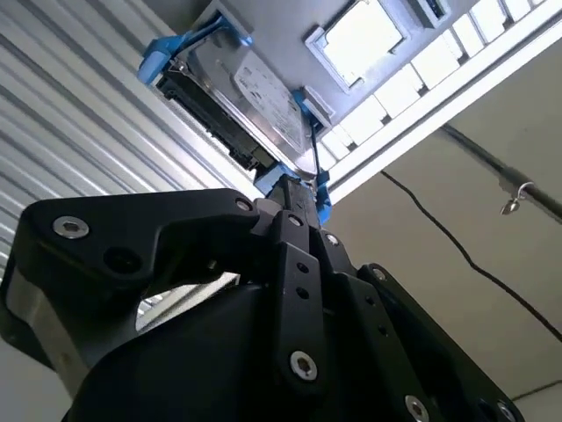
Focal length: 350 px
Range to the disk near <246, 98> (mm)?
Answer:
185 millimetres from the camera.
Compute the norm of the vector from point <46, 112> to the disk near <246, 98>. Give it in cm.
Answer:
Estimated: 23.3 centimetres.
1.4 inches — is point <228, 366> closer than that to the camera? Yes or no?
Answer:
no
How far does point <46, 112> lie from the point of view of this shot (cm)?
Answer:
About 31.2 centimetres.
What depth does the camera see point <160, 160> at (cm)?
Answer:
Close to 33.8 centimetres.
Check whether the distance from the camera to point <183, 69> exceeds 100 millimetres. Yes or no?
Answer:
yes
